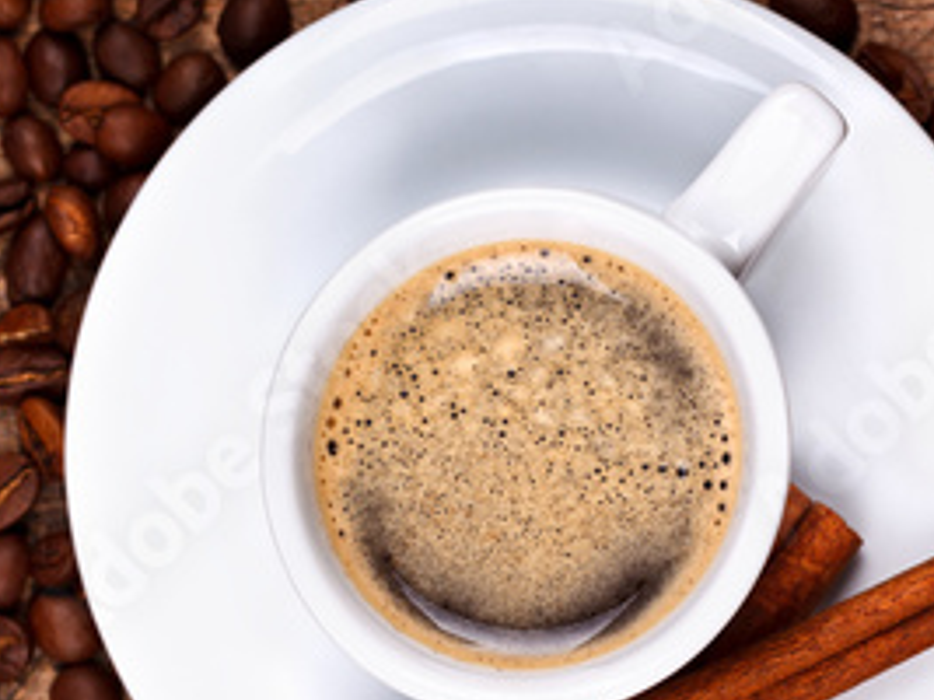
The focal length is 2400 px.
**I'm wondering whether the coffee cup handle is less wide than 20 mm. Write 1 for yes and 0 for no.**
1

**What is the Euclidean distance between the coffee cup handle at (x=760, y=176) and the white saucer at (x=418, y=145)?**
49 mm.

